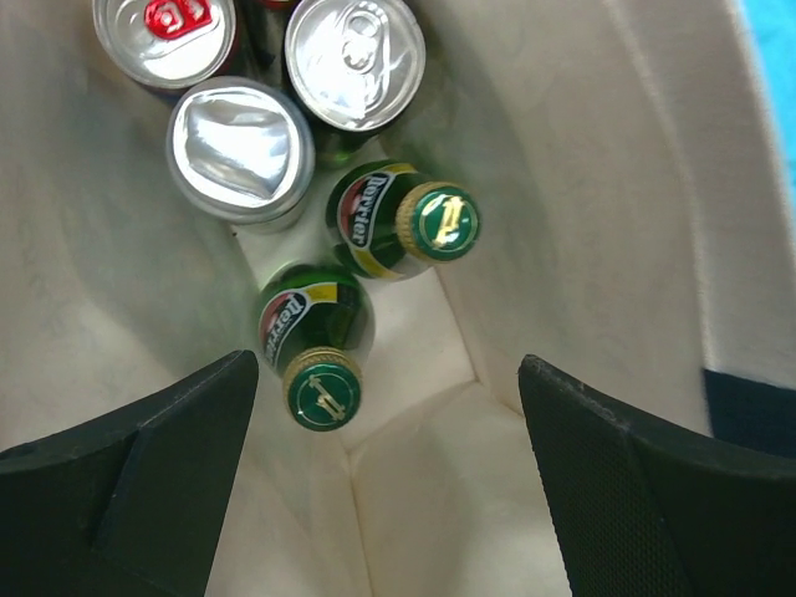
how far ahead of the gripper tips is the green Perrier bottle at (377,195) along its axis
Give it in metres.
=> 0.089
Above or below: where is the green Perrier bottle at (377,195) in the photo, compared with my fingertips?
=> above
